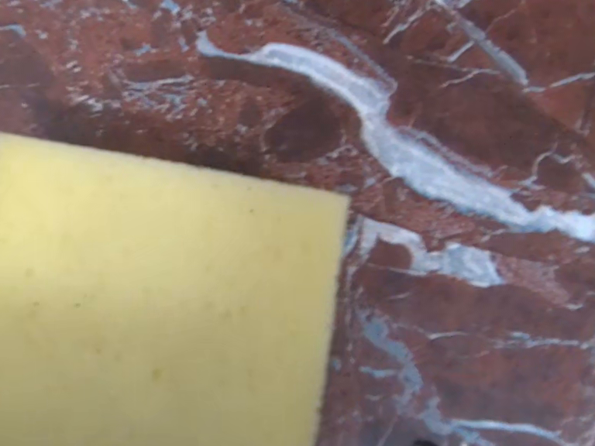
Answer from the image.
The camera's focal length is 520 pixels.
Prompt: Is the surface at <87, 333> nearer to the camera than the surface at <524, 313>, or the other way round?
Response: The surface at <87, 333>

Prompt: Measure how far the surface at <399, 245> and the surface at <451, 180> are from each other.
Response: 19 mm

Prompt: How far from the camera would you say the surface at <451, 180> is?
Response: 137 mm

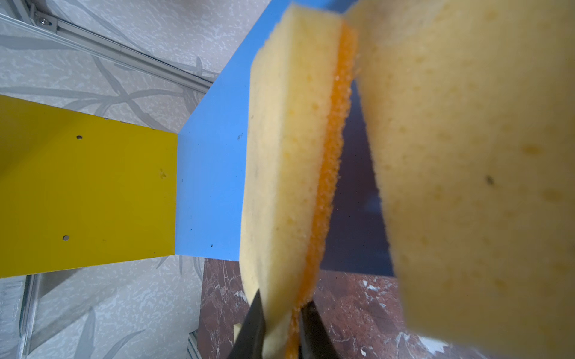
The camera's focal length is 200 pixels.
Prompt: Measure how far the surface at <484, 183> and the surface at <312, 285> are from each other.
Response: 60 mm

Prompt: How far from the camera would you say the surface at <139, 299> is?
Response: 555 mm

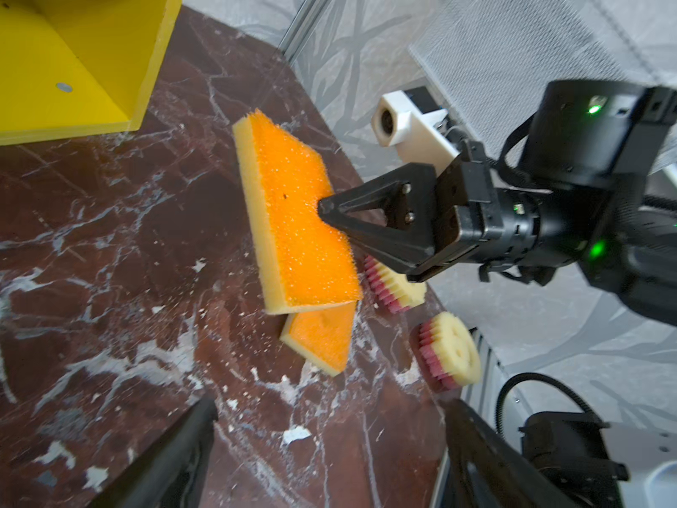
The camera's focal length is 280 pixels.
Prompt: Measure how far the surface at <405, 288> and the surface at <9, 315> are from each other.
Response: 379 mm

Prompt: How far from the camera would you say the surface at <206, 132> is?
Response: 338 mm

